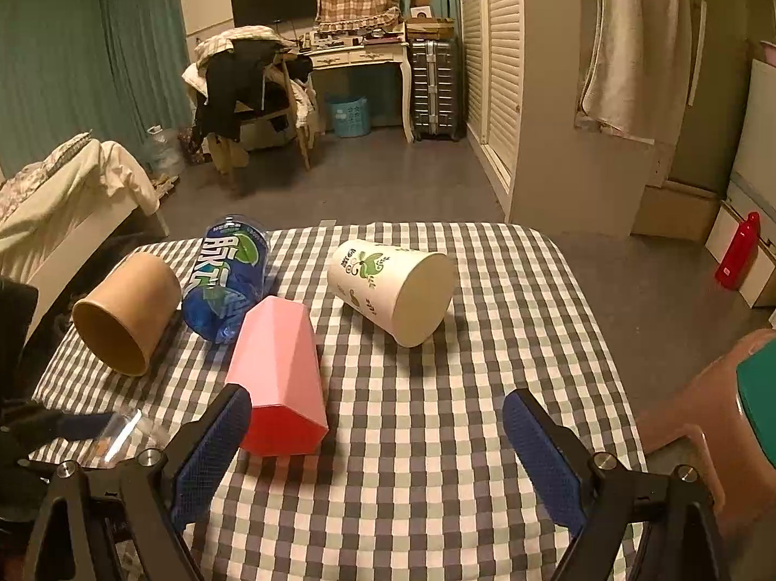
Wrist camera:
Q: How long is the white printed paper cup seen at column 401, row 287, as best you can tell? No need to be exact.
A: About 97 mm
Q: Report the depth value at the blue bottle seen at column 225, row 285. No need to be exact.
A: About 229 mm
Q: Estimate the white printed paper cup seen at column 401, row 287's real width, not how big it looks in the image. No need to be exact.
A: About 59 mm
